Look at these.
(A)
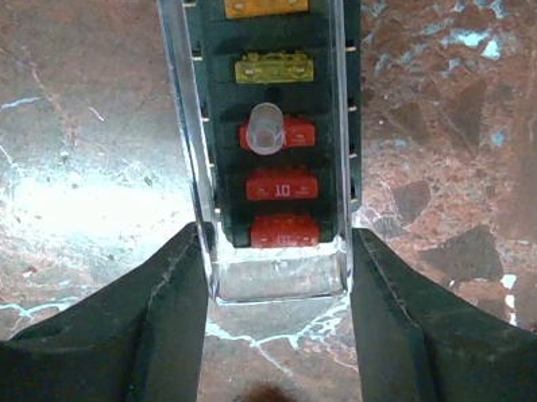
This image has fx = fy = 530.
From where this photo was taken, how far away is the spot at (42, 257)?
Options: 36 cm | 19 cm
19 cm
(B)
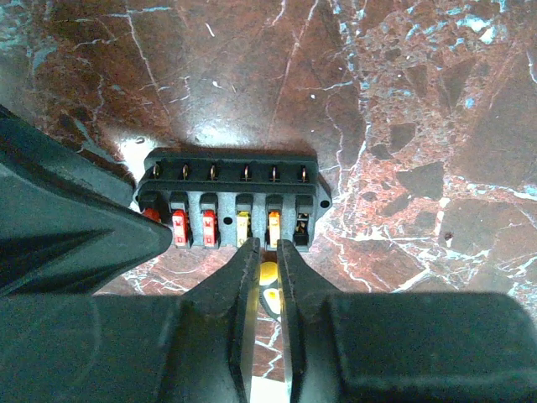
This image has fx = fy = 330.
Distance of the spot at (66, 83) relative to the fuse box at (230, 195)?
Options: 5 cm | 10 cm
10 cm
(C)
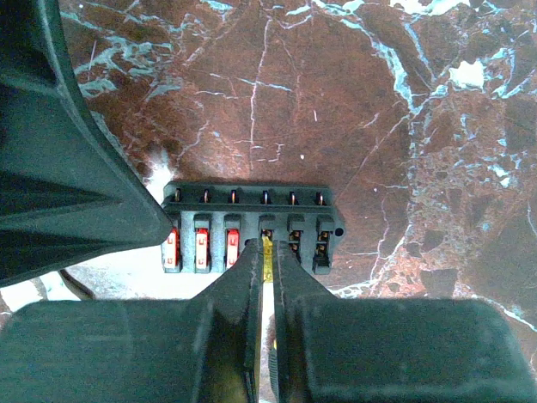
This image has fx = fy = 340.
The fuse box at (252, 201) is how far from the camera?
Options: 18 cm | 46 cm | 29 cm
18 cm
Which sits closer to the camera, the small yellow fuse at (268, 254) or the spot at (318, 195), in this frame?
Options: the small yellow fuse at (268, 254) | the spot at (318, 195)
the small yellow fuse at (268, 254)
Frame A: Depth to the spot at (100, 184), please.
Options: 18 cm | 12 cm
18 cm
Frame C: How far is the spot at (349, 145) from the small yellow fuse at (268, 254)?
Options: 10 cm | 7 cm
10 cm
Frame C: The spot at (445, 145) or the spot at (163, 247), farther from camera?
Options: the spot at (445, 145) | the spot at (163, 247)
the spot at (445, 145)
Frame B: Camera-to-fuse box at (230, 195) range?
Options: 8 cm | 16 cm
16 cm
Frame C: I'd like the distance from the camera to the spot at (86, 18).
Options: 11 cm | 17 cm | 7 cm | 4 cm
17 cm
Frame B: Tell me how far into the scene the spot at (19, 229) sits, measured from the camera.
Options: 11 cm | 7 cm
11 cm
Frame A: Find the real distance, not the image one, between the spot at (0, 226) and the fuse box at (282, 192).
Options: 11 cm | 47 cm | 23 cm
11 cm
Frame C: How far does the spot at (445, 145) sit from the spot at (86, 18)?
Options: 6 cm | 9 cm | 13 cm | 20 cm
20 cm
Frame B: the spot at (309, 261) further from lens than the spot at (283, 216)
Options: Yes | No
Yes
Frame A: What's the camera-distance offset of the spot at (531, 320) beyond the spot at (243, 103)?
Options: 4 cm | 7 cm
7 cm
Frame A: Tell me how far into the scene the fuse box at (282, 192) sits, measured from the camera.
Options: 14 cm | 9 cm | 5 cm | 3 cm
14 cm
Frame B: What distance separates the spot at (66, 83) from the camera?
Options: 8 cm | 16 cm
16 cm
